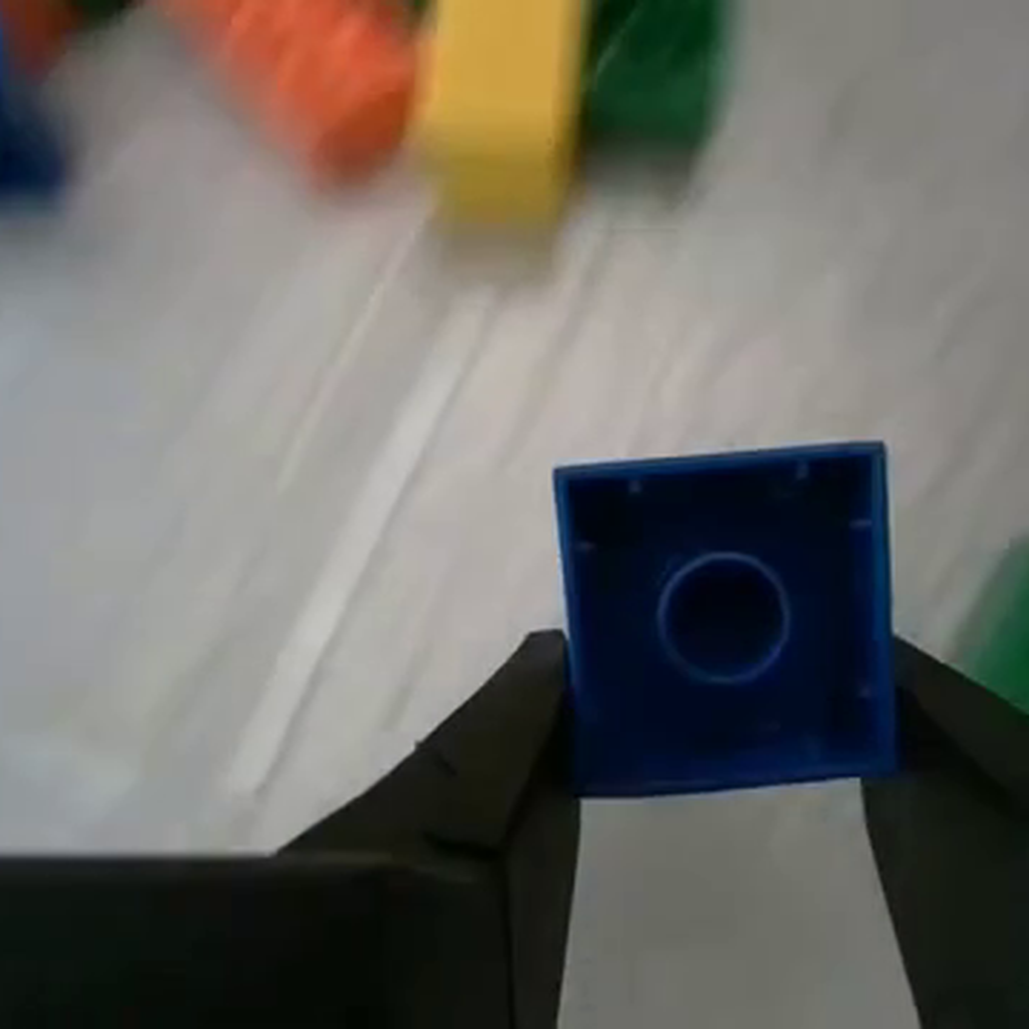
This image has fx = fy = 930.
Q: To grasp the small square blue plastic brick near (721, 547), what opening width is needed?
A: 3 cm.
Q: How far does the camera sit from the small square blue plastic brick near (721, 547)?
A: 9 cm.
